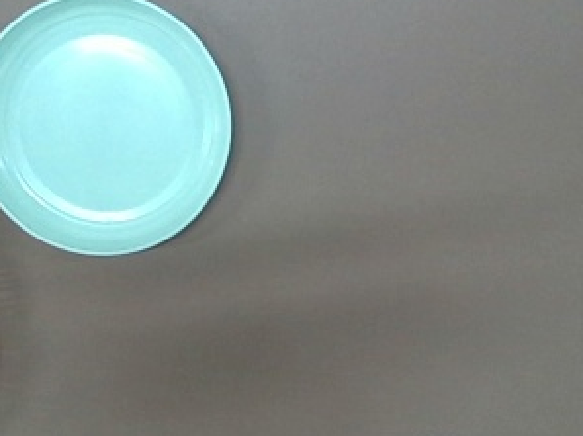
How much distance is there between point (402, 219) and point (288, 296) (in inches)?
4.24

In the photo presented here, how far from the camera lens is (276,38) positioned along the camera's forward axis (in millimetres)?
569

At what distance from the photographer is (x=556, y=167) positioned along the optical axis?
1.960 feet

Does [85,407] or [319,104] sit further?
[85,407]

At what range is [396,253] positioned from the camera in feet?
1.988

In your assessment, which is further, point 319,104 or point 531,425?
point 531,425

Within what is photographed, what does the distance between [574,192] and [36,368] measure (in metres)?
0.450

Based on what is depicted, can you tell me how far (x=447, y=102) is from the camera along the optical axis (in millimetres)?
584

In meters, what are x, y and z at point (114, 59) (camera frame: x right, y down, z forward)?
(-0.135, -0.121, 0.563)

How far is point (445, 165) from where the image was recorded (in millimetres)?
593

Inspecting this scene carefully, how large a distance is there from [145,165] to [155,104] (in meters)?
0.047

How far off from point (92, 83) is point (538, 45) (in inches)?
13.39

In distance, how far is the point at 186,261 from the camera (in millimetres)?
601

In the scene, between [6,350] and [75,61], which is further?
[6,350]

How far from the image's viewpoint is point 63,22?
1.807ft

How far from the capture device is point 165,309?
608 millimetres

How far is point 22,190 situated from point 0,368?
0.501ft

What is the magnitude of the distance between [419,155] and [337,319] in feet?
0.477

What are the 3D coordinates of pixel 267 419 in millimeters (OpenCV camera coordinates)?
(-21, 163, 630)

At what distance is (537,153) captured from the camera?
1.951 feet

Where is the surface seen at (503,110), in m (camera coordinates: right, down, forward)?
(0.162, -0.083, 0.587)
